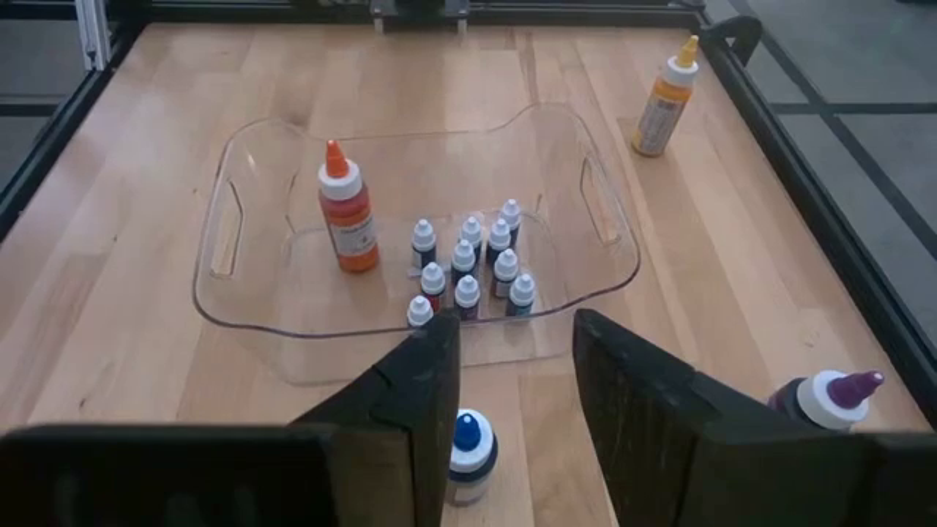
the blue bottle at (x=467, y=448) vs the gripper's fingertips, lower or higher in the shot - lower
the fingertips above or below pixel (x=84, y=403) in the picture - above
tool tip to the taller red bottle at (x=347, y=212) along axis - 22.9 centimetres
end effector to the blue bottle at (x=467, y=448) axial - 8.9 centimetres
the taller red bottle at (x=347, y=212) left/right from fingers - 9.6 centimetres to the left
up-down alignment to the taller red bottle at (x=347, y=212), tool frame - 2.8 centimetres down
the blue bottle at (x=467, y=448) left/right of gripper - left
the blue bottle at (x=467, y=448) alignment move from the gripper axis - 1.1 centimetres to the left, 10.9 centimetres down
